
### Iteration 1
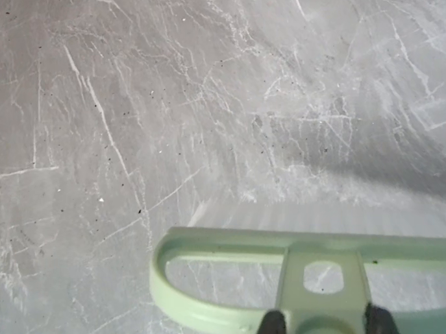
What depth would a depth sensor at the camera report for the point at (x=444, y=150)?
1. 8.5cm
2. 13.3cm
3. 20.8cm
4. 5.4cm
3

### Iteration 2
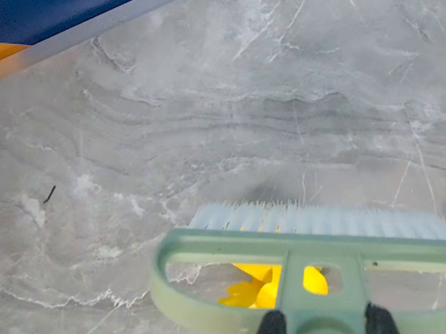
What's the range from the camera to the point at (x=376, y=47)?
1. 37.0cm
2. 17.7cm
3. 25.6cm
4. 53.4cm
3
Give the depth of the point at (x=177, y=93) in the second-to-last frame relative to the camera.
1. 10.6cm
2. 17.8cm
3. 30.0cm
3

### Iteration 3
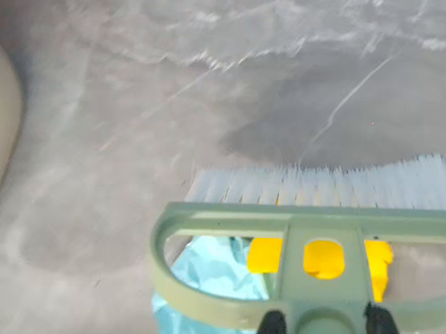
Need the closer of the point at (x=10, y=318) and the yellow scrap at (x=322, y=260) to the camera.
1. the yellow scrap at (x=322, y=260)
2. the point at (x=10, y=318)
1

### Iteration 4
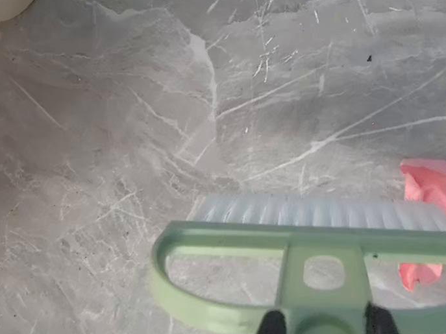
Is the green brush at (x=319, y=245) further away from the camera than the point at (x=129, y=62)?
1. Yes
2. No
2

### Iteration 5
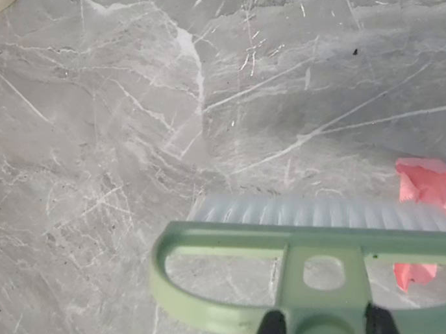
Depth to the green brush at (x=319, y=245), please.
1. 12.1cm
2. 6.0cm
1

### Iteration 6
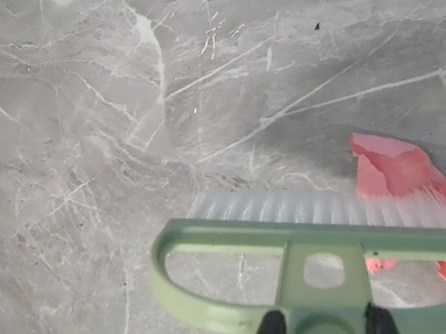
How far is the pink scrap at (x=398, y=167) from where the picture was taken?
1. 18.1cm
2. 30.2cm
1
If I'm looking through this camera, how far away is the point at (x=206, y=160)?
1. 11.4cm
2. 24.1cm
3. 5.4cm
2
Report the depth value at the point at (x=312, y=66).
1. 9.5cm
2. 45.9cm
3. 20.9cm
3
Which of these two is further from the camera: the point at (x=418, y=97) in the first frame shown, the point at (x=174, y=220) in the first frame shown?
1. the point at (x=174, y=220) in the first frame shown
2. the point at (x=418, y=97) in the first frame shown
1
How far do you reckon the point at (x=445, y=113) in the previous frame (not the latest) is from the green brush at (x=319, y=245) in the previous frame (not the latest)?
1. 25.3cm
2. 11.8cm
2
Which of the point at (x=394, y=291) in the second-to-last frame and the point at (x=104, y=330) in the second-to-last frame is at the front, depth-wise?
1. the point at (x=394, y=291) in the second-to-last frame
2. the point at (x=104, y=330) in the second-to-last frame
1
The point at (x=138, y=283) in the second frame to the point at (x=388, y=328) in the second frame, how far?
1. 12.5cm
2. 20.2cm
2
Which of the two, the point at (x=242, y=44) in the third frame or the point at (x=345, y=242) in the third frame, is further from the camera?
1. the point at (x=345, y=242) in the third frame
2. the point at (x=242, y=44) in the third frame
2
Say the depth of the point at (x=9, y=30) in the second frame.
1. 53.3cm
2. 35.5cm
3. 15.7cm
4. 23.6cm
2
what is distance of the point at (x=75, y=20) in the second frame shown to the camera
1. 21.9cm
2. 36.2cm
2
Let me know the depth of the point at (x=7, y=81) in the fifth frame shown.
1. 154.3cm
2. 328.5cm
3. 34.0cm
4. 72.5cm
3
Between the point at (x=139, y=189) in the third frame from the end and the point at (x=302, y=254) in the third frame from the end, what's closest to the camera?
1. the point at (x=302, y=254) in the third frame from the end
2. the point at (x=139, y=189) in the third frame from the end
1
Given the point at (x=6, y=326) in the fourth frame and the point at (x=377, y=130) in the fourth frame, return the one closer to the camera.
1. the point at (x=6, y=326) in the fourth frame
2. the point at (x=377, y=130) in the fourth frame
2
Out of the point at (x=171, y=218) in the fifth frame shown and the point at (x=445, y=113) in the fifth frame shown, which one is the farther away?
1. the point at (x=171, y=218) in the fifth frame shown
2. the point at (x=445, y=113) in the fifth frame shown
1
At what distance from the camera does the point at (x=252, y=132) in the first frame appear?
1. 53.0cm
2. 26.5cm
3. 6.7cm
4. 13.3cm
2
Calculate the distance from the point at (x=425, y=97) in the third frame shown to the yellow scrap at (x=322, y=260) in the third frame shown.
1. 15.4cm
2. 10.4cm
2
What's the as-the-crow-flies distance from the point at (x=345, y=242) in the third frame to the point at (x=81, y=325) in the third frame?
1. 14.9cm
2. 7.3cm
1
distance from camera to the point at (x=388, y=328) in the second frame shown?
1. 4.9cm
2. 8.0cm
2
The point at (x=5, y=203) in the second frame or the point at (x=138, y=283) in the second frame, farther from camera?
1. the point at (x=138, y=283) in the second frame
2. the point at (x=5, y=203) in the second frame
2
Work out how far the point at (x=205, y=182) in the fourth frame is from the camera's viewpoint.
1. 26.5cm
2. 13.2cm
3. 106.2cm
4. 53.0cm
1
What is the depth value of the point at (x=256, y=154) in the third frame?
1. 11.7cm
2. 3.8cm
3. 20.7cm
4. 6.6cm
3
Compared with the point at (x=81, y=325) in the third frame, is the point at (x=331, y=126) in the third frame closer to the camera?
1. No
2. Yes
2
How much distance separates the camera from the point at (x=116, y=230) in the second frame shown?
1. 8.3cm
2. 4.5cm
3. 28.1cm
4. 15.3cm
3
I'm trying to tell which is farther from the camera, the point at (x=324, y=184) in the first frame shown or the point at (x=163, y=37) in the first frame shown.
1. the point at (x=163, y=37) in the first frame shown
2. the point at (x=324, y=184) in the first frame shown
1
